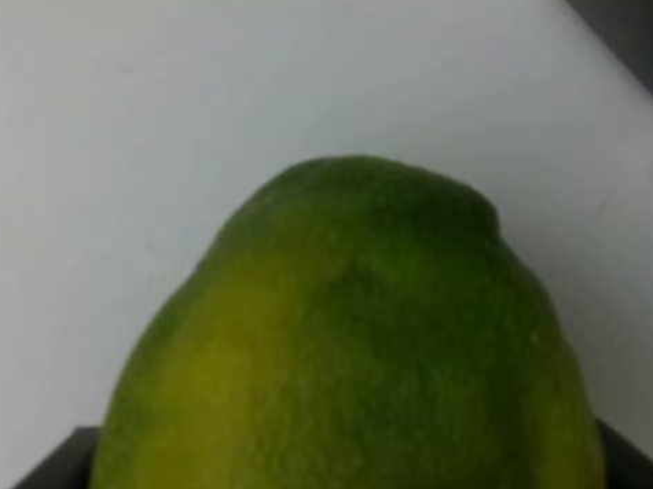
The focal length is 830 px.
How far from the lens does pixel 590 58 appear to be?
0.155 m

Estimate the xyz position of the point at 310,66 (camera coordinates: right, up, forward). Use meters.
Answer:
(-0.003, 0.034, 0.158)

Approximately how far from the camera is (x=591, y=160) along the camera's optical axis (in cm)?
15.4

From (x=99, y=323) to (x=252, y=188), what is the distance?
4.0 cm

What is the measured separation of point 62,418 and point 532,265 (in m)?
0.094

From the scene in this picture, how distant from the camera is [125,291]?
0.160 meters

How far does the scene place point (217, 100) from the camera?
6.28 inches

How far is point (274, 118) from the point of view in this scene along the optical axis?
0.159 metres

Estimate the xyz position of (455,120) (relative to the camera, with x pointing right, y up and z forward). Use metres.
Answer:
(0.024, 0.023, 0.156)

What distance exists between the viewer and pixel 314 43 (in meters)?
0.158

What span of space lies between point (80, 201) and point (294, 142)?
0.044 metres

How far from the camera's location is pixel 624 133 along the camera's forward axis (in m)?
0.154

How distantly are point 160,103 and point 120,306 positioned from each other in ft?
0.132

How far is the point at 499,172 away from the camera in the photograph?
15.5 cm
